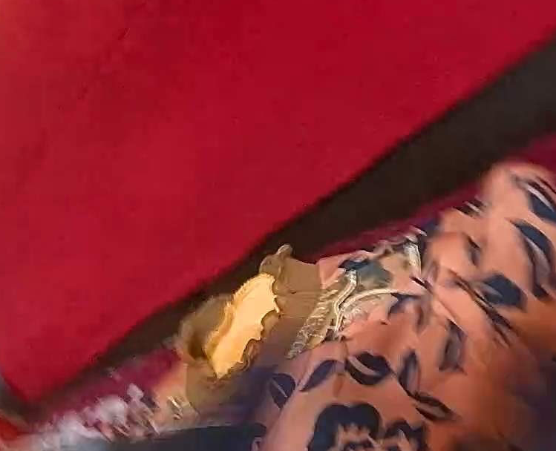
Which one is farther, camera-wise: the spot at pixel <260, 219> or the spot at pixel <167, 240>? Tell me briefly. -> My answer is the spot at pixel <167, 240>.
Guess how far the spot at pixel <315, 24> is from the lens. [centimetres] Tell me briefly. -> Close to 32.4 centimetres.
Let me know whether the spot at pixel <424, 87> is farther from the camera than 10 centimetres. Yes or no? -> Yes
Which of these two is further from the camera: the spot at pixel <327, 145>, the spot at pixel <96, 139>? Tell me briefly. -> The spot at pixel <96, 139>, it's more distant.
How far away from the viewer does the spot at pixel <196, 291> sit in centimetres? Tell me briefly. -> The spot at pixel <196, 291> sits about 44.5 centimetres away.
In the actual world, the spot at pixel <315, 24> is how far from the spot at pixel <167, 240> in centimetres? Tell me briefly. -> It comes to 24.5 centimetres.
